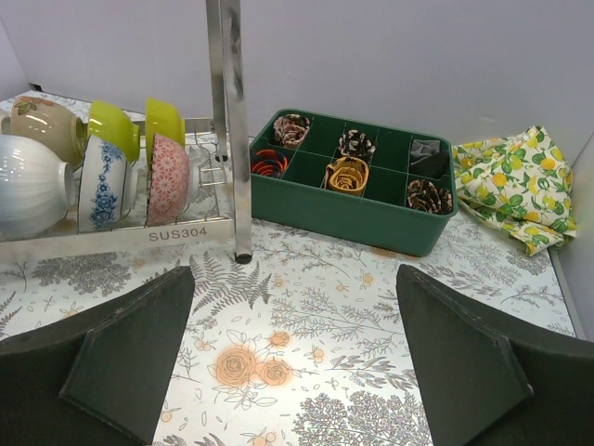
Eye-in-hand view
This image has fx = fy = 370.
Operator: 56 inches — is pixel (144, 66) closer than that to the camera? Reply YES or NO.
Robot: YES
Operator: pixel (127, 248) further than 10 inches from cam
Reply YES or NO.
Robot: YES
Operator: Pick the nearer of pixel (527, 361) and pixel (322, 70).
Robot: pixel (527, 361)
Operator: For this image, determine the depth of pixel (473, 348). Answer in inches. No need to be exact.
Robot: 3
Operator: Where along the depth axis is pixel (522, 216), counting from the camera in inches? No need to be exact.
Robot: 23
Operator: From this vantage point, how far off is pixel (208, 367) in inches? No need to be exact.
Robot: 15
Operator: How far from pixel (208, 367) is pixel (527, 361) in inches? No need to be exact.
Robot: 14
